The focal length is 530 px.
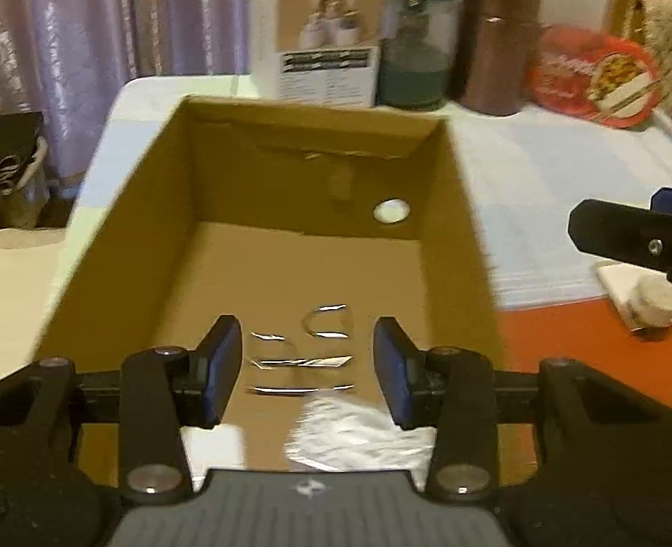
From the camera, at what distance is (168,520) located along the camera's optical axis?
5.6cm

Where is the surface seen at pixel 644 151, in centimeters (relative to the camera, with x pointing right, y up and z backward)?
(44.4, 15.8, -64.4)

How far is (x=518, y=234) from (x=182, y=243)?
0.318 m

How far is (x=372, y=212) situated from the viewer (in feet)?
1.494

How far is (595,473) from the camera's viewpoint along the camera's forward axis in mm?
62

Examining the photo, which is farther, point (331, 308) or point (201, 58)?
point (201, 58)

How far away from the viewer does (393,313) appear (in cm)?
41.8

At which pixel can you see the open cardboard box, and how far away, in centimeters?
(252, 173), 43.4 centimeters

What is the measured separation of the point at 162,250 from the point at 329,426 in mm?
185

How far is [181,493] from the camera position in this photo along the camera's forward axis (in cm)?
6.2

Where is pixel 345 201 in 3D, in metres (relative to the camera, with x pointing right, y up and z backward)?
(0.008, 0.061, -0.446)

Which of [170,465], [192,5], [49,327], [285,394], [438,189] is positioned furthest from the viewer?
[192,5]

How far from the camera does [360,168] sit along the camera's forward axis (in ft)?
1.384

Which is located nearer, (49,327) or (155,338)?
(49,327)

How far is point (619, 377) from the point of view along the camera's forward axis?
38.0 centimetres

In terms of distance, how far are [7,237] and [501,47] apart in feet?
2.825

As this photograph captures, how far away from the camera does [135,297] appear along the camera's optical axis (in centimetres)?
33.0

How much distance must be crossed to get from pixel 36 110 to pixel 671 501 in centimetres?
183.7
